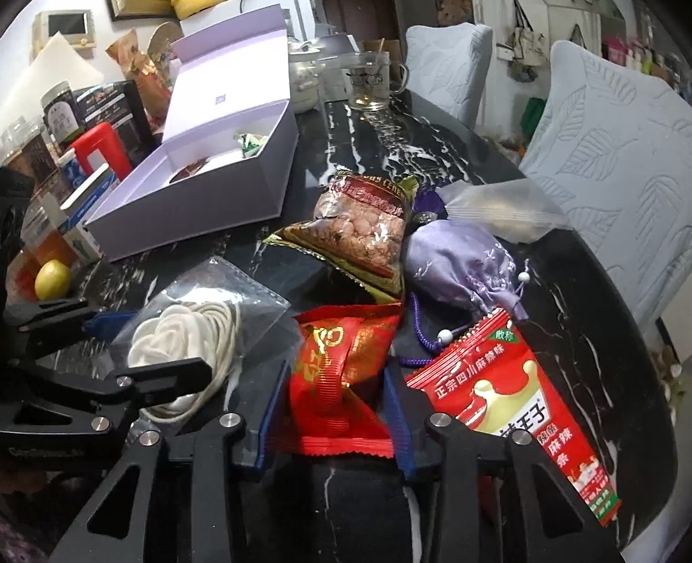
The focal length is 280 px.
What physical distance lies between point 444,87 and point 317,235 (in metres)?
0.681

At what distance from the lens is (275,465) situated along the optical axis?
10.2cm

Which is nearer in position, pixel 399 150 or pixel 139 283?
pixel 139 283

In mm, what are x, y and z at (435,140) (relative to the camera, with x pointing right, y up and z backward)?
(112, 176, -304)

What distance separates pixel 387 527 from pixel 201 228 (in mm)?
255

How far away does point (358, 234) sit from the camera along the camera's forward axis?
0.136 m

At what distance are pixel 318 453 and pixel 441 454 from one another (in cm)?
5.5

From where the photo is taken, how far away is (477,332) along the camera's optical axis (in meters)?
0.108

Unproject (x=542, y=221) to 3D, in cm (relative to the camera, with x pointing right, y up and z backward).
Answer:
(12.6, 3.9, -14.3)

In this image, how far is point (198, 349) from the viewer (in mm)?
125

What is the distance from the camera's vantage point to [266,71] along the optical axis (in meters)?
0.333

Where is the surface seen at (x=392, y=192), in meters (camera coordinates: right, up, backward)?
(0.026, 0.048, -0.146)

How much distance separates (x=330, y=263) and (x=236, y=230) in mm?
125

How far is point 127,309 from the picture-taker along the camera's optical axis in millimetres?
182

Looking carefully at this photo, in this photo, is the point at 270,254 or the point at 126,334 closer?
the point at 126,334

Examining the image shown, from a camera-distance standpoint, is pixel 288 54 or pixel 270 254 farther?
pixel 288 54

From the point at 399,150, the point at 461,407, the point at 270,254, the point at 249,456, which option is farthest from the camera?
the point at 399,150

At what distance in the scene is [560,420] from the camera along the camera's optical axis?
7.8 cm

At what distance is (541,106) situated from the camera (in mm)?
1235

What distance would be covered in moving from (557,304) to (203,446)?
7.43 inches

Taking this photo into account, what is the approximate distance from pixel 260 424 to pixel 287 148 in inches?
11.19

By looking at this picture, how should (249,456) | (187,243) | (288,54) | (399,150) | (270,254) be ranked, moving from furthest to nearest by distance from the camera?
1. (288,54)
2. (399,150)
3. (187,243)
4. (270,254)
5. (249,456)

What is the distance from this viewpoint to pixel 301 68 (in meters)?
0.384
